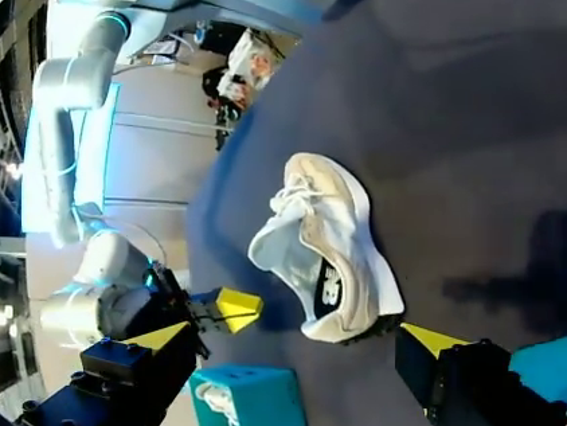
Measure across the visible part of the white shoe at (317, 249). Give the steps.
Physical size ≈ 14.0 cm
Opposite edges: (274, 273), (369, 222)
Apparent size = √((369 - 274)² + (273 - 222)²) = 108 px
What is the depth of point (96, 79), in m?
0.420
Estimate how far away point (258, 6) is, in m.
0.653
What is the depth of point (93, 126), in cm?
147.2
